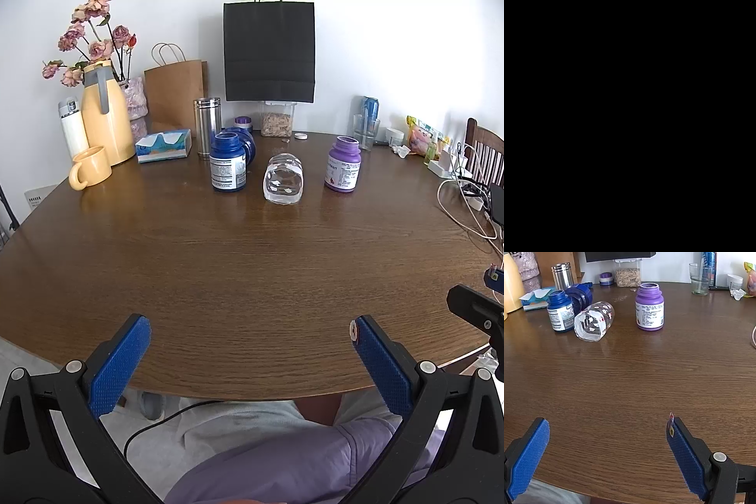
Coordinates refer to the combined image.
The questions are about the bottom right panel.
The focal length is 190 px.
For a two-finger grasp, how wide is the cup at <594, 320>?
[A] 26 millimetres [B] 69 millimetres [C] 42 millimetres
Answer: B
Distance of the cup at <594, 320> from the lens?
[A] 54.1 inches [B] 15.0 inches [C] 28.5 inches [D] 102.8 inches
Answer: B
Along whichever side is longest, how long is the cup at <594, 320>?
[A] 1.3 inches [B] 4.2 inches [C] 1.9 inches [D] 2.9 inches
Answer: B
